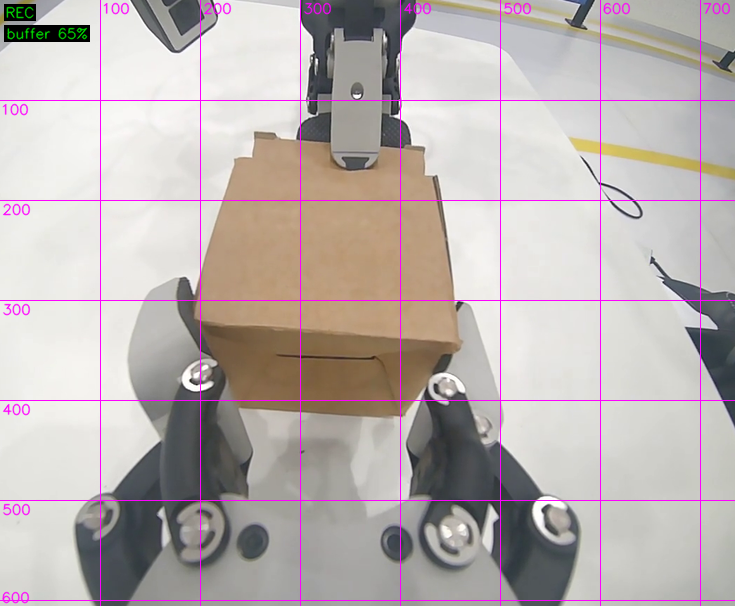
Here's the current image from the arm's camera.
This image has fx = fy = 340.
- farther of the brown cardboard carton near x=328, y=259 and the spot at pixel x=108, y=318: The spot at pixel x=108, y=318
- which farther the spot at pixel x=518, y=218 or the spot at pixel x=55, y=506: The spot at pixel x=518, y=218
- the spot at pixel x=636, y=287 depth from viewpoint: 264 mm
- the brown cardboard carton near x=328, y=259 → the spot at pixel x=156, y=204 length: 171 mm
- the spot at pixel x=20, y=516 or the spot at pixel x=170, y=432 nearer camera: The spot at pixel x=170, y=432
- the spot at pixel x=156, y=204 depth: 208 mm
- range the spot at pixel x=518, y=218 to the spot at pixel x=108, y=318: 292 mm
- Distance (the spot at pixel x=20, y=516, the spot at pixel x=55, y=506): 14 mm
